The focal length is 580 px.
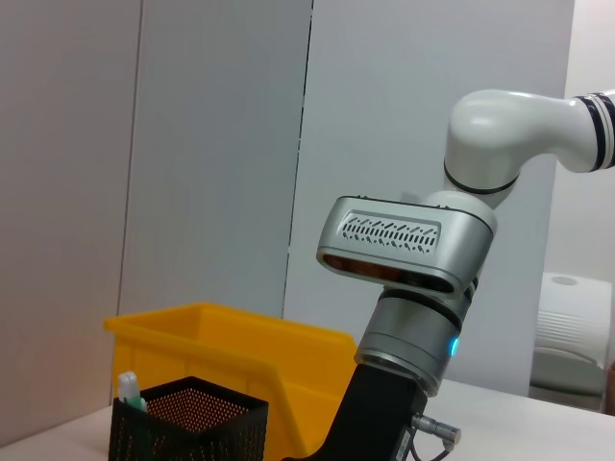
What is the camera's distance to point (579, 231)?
269.0cm

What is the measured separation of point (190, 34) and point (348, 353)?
1.383ft

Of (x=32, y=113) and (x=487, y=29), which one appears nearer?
(x=32, y=113)

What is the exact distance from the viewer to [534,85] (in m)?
0.856

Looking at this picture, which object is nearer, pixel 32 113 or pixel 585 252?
pixel 32 113

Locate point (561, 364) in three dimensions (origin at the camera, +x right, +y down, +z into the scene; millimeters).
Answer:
(1127, 569, 2557)

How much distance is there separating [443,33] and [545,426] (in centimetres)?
57.5

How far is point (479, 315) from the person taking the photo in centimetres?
89.4

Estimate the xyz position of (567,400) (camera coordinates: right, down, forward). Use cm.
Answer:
(102.5, 64.4, 227.5)

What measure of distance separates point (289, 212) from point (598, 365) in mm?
2168

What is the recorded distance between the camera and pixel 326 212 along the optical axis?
3.197 ft

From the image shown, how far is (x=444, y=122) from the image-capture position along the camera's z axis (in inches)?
35.52

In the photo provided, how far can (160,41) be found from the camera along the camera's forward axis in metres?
0.656

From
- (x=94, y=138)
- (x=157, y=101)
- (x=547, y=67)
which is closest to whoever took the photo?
(x=94, y=138)

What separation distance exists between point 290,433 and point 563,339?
8.459ft

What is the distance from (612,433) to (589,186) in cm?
221.3

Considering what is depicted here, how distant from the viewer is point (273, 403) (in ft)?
1.453

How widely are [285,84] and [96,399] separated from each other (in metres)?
0.542

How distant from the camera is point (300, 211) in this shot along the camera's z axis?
38.93 inches

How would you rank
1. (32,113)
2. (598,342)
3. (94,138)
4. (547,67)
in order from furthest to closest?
(598,342) → (547,67) → (94,138) → (32,113)

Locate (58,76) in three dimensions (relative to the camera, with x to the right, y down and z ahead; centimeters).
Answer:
(-22.0, -14.3, 53.6)

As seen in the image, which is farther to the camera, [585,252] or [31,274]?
[585,252]

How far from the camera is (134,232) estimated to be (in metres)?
0.647
